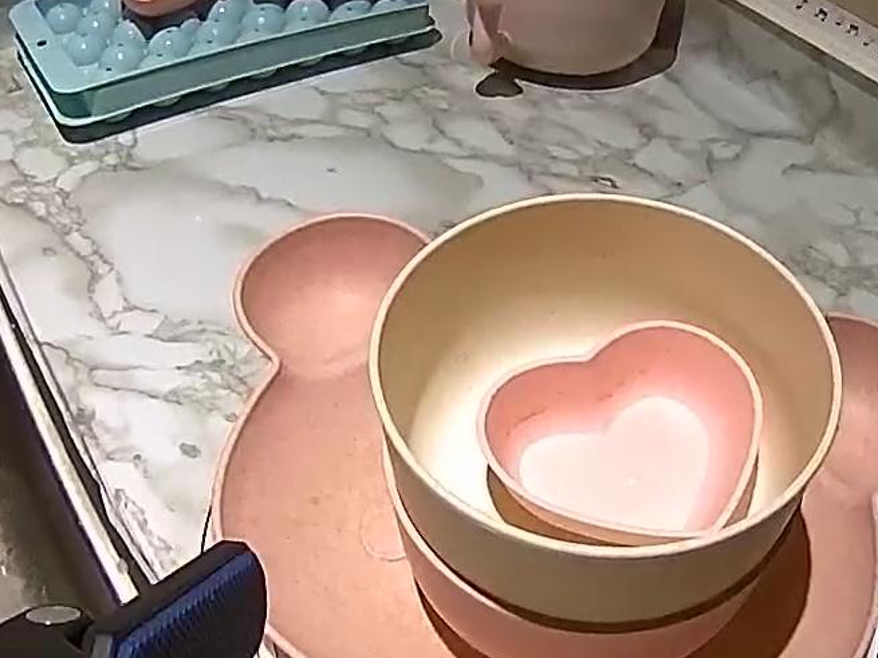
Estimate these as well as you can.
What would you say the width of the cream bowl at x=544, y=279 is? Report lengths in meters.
0.112m
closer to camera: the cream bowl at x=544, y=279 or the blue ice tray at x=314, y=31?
the cream bowl
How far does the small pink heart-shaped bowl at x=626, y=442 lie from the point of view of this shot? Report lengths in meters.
0.282m
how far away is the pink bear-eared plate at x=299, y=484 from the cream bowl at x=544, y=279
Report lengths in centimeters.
9.9cm
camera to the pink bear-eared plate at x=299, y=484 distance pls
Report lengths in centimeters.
29.7cm
